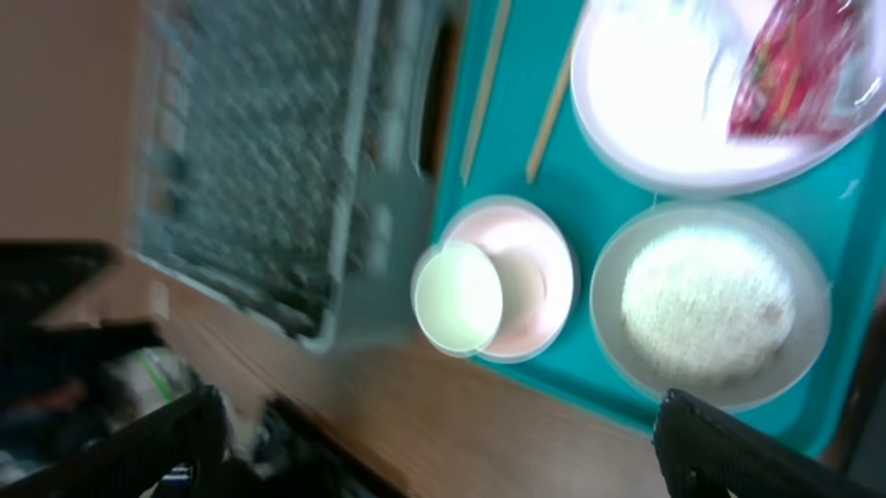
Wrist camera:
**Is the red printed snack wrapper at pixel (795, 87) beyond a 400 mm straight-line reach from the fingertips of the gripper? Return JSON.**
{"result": false}

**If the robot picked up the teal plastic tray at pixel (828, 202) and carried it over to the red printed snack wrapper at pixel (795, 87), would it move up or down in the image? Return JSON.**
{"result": "up"}

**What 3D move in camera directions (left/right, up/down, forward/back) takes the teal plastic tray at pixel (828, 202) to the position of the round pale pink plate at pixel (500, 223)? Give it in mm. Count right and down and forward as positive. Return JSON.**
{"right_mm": -180, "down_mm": 7, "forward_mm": 96}

